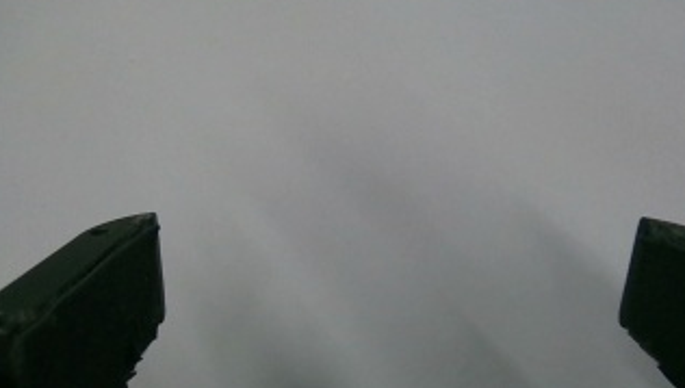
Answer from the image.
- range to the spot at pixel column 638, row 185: 145 millimetres
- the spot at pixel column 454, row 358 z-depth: 119 millimetres
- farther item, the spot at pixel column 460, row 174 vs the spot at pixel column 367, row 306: the spot at pixel column 460, row 174
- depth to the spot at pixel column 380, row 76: 175 millimetres
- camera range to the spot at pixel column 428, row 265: 133 millimetres
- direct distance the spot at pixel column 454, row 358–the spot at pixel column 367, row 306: 26 millimetres
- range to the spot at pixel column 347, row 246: 137 millimetres
